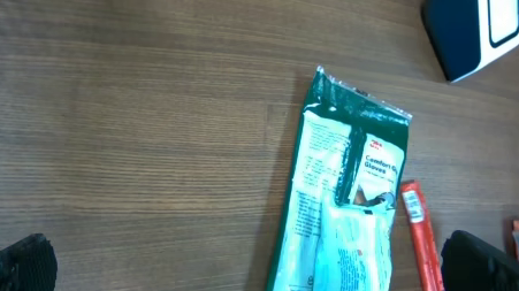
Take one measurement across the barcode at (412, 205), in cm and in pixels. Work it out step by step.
Actual size ~ 3.4 cm
Endpoints: (408, 191), (418, 221)
Size in the image = sqrt((418 - 408)**2 + (221 - 191)**2) = 32 px
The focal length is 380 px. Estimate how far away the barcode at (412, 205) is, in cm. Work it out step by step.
Distance = focal length * actual size / size in the image = 380 * 3.4 / 32 = 40.4 cm
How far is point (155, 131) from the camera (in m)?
0.306
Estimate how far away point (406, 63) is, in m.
0.437
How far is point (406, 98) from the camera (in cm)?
42.9
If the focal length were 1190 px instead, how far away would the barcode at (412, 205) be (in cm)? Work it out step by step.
Distance = focal length * actual size / size in the image = 1190 * 3.4 / 32 = 126.4 cm
